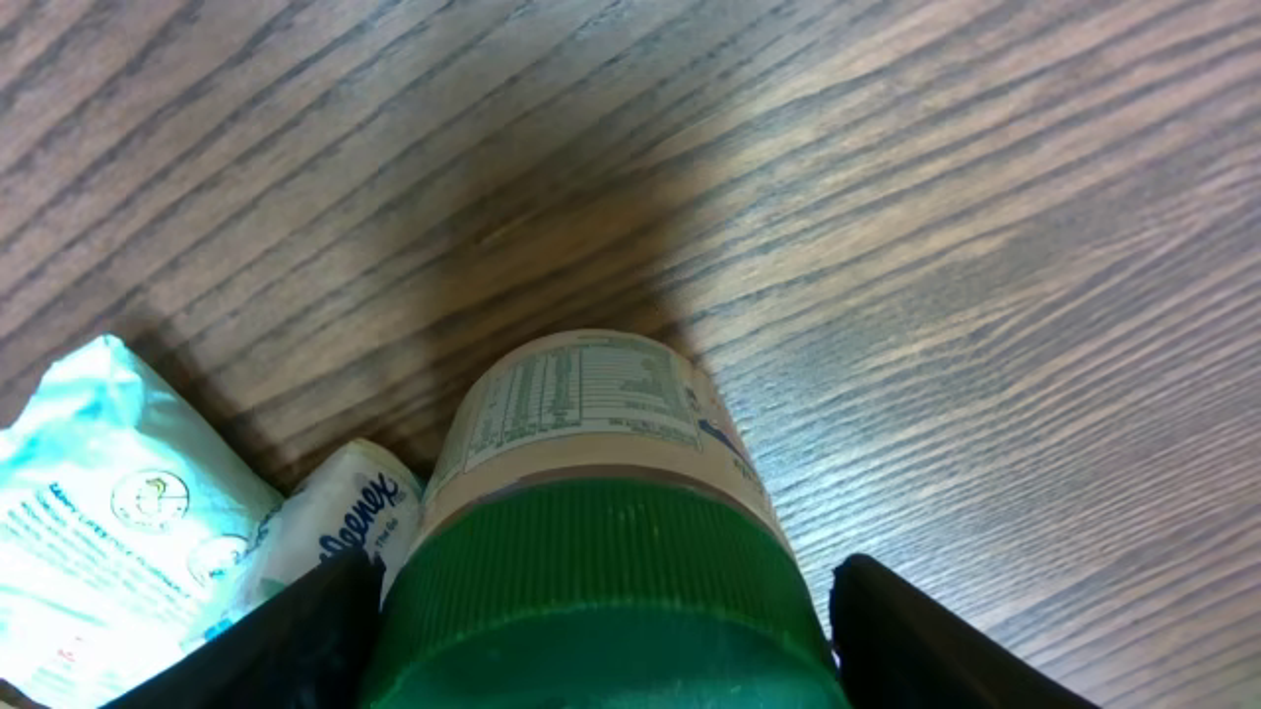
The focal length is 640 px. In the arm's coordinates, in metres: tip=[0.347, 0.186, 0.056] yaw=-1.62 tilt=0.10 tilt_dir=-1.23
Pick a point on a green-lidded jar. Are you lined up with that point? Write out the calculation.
Green-lidded jar: pixel (597, 589)
Spot straight below the gripper: (600, 399)
Gap right in the picture ≈ -0.004 m
Gap up in the picture ≈ 0.017 m (measured parallel to the ground, though from here the point appears below the landing spot)
Picture right, in the arm's axes = (cos(yaw), sin(yaw)) = (cos(-1.62), sin(-1.62)) = (-0.049, -0.999)
Picture up, in the arm's axes = (-sin(yaw), cos(yaw)) = (0.999, -0.049)
Move = gap right * picture right + gap up * picture up = -0.004 * (-0.049, -0.999) + 0.017 * (0.999, -0.049) = (0.017, 0.003) m
Goal = tip + move = (0.347, 0.186) + (0.017, 0.003) = (0.364, 0.189) m
Distance to move = sqrt(0.017^2 + 0.003^2) = 0.017 m
Lined up (within 0.02 m)? 0.017 < 0.02, so yes
